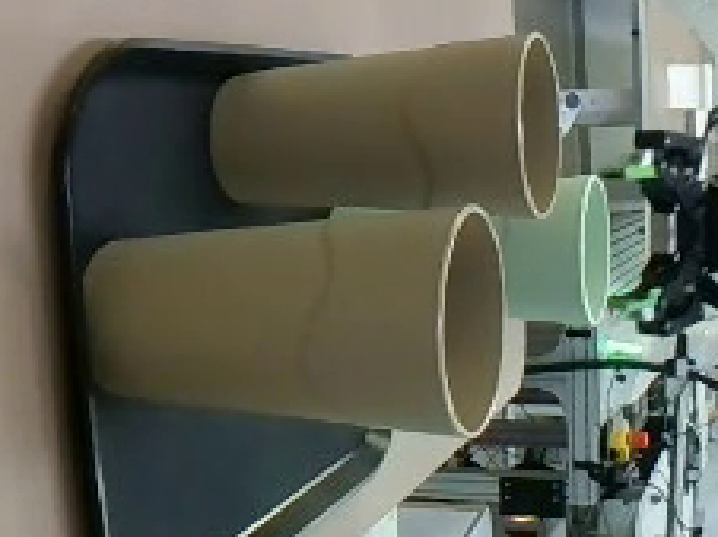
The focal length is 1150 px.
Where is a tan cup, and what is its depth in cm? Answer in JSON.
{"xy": [443, 125], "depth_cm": 48.3}
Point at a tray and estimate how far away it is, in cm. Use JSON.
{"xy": [195, 490], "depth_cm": 54.4}
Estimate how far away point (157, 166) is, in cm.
50.0
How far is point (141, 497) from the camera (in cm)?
49.1
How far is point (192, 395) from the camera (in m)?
0.438
